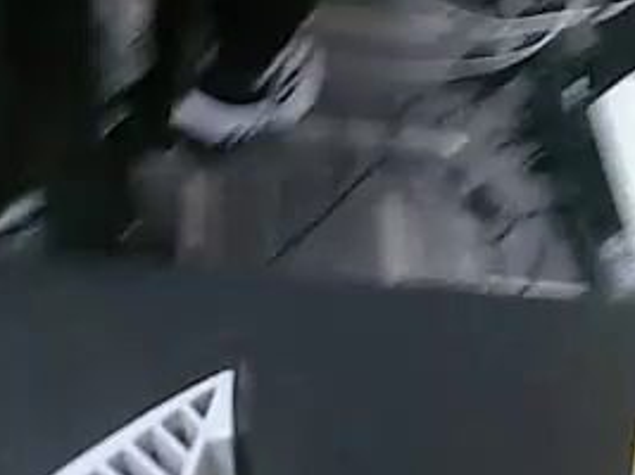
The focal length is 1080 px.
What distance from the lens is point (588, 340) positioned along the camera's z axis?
0.319 meters

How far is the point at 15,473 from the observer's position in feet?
0.866

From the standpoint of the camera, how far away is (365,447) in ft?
0.936

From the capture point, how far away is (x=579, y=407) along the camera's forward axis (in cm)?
30.4

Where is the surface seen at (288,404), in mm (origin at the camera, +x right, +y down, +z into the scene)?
(-8, 45, 289)

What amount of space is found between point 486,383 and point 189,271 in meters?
0.089

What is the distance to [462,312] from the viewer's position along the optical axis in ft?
1.040

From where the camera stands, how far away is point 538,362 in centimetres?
31.1

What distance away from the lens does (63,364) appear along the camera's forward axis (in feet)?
0.930

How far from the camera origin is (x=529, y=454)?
0.959ft

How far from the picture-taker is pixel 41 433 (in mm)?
271

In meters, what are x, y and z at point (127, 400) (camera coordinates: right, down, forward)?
(-0.049, 0.042, 0.281)

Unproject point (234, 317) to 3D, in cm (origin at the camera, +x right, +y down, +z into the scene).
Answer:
(-2.3, 2.2, 30.2)
